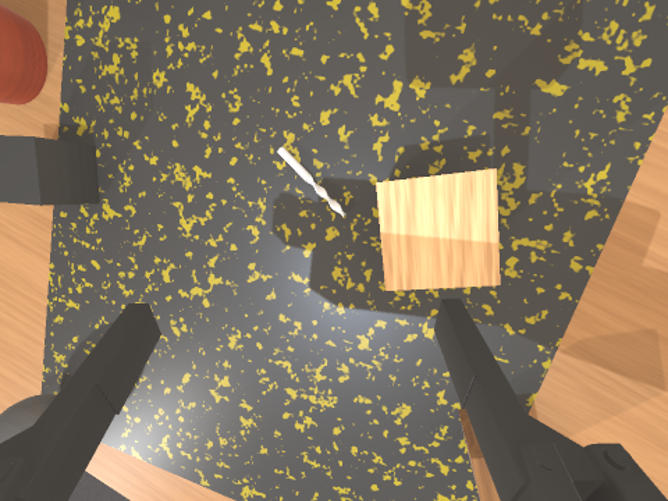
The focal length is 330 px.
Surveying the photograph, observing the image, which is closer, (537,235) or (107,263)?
(537,235)

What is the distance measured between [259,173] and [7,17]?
0.182m

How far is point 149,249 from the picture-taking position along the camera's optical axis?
0.238 m

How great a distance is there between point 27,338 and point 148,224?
0.161m

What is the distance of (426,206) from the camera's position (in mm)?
128

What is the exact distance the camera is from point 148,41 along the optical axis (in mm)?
211

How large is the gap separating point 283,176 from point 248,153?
2.7cm

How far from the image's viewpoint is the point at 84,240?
0.812 ft

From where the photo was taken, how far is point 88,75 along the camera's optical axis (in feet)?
0.734

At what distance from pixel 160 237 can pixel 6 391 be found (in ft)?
0.731

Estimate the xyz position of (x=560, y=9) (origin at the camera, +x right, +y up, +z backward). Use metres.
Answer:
(0.114, 0.122, -0.166)

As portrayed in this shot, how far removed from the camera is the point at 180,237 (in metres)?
0.231

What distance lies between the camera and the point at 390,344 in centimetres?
21.4

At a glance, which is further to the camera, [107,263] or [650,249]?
[107,263]

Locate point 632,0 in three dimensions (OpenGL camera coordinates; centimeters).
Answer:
(14.5, 12.2, -15.9)

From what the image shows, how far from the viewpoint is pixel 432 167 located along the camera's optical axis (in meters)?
0.190
